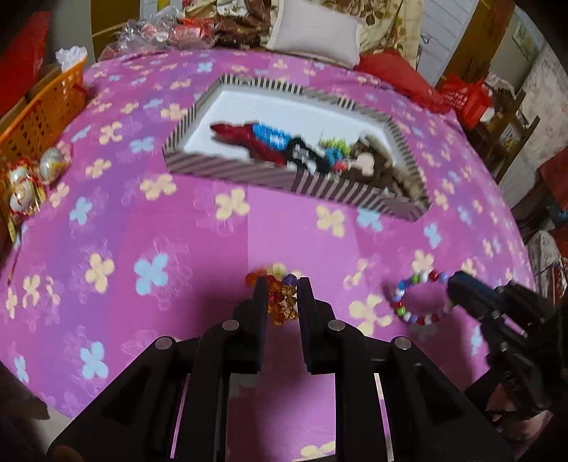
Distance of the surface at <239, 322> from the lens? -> Its depth is about 0.081 metres.
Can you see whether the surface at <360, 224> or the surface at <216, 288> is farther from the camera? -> the surface at <360, 224>
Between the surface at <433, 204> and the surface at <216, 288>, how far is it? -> Roughly 0.341 metres in a straight line.
